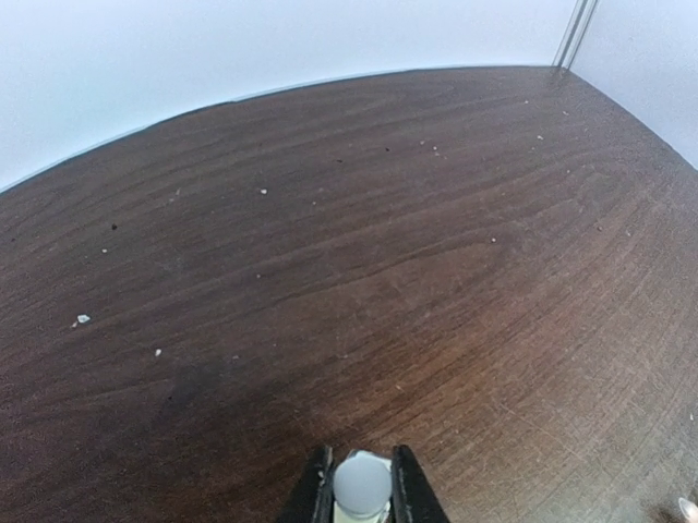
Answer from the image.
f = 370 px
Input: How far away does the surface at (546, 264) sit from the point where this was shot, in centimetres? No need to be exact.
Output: Relative to the camera, the surface at (546, 264) sits at a depth of 22 cm.
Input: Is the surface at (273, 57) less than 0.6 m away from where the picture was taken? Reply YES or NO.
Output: YES
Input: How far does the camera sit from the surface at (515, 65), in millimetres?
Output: The surface at (515, 65) has a depth from the camera of 468 mm.
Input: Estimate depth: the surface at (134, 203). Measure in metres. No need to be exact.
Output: From the lens, the surface at (134, 203) is about 0.22 m away.
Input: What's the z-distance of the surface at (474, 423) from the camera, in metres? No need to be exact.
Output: From where the picture was taken, the surface at (474, 423) is about 0.16 m away.
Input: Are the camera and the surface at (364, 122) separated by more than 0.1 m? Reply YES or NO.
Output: YES
